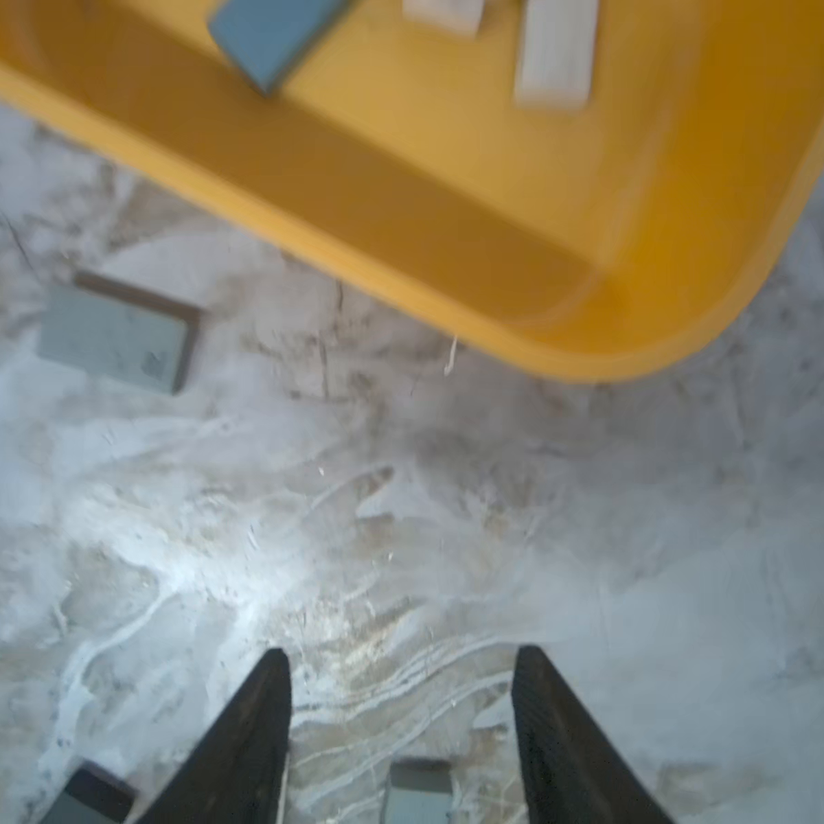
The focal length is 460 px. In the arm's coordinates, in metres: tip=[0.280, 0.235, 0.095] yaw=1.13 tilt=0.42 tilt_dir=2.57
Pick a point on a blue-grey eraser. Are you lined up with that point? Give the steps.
Blue-grey eraser: at (265, 32)
Where the gripper would land: (395, 542)
Gap right in the picture: about -0.043 m
Gap up in the picture: about 0.156 m
Picture right, in the arm's axes = (cos(yaw), sin(yaw)) = (cos(1.13), sin(1.13)) = (0.427, 0.904)
Picture up, in the arm's axes = (-sin(yaw), cos(yaw)) = (-0.904, 0.427)
Move = gap right * picture right + gap up * picture up = -0.043 * (0.427, 0.904) + 0.156 * (-0.904, 0.427) = (-0.159, 0.028) m
New position = tip + move = (0.280, 0.235) + (-0.159, 0.028) = (0.121, 0.263) m
Length of the move = sqrt((-0.159)^2 + 0.028^2) = 0.161 m
Lined up (within 0.02 m)? 0.161 >= 0.02, so no
